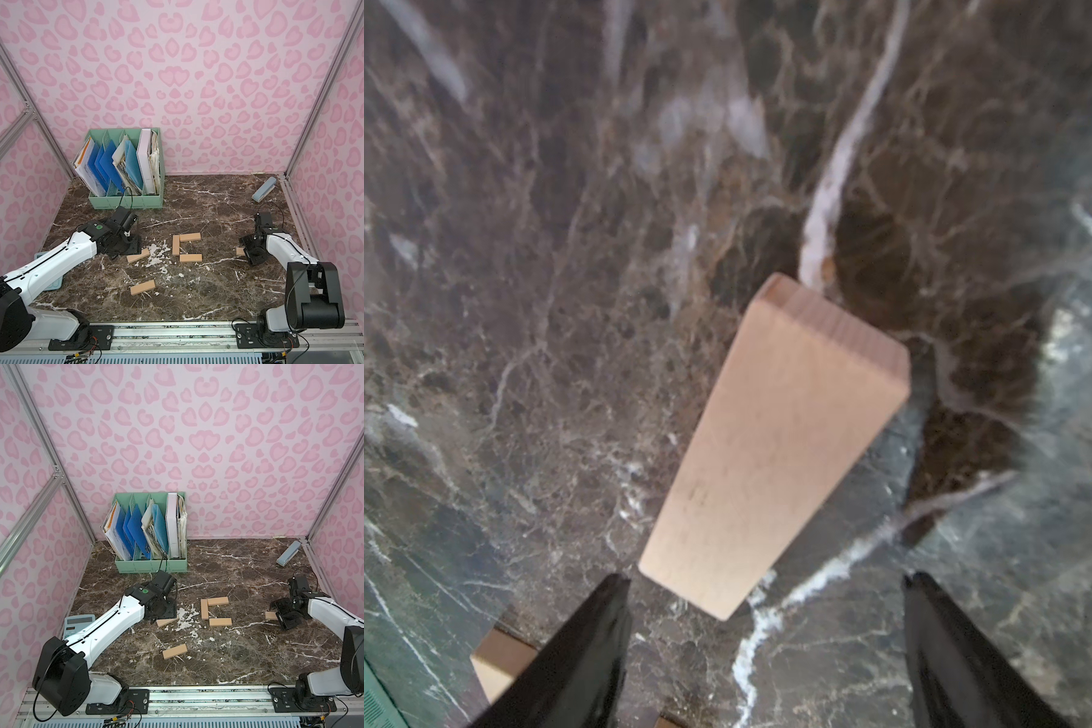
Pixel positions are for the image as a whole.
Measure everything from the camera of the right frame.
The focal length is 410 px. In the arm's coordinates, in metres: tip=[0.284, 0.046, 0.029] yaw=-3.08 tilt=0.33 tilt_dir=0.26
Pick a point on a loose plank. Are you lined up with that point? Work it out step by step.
Loose plank: at (771, 455)
Going straight down, the gripper lands at: (770, 586)
Offset right in the image: about 0.000 m
Offset up in the image: about 0.039 m
Image right, in the arm's axes = (cos(yaw), sin(yaw)) = (cos(-3.08), sin(-3.08)) = (-0.998, -0.062)
Image up, in the arm's axes = (-sin(yaw), cos(yaw)) = (0.062, -0.998)
Move = offset right * image right + offset up * image up = 0.000 * (-0.998, -0.062) + 0.039 * (0.062, -0.998) = (0.002, -0.039) m
Target = tip + move = (0.284, 0.046) + (0.002, -0.039) = (0.286, 0.007) m
Length of the move = sqrt(0.002^2 + (-0.039)^2) = 0.039 m
Lined up (within 0.02 m)? 0.039 >= 0.02, so no
